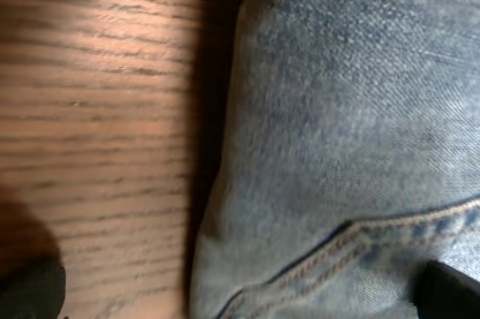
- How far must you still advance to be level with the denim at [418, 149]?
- 18 millimeters.
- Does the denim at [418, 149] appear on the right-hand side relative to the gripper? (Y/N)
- Y.
